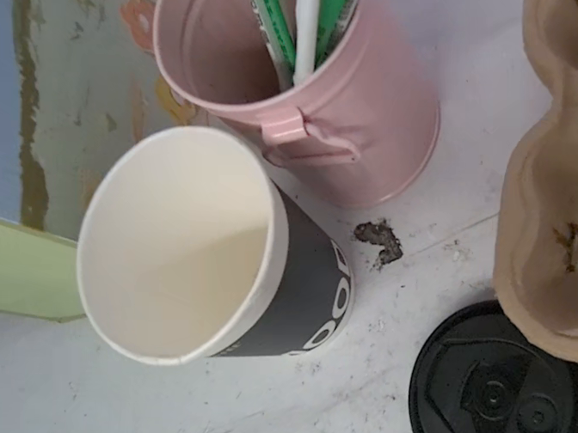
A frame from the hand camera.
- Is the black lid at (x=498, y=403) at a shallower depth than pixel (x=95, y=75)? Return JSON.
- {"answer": true}
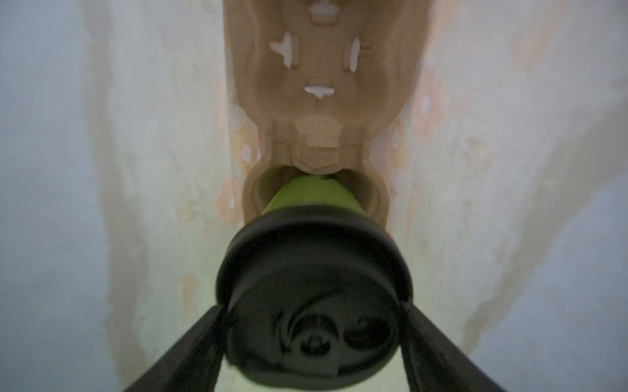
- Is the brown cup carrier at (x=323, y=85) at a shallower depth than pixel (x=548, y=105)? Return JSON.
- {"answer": true}
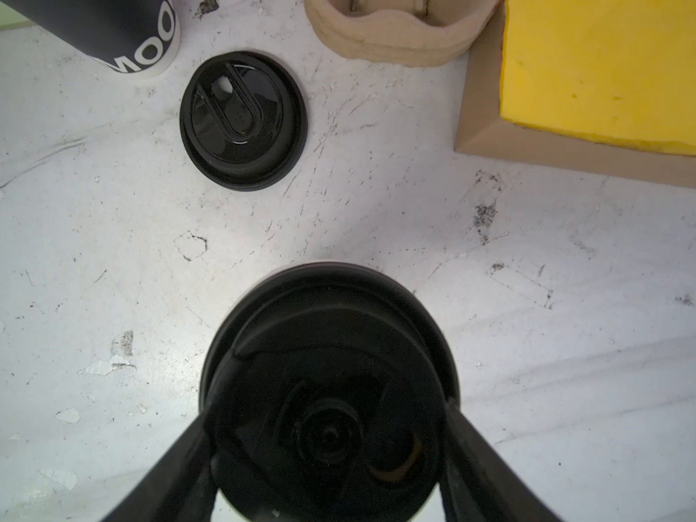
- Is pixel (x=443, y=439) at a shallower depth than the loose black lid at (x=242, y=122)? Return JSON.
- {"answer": true}
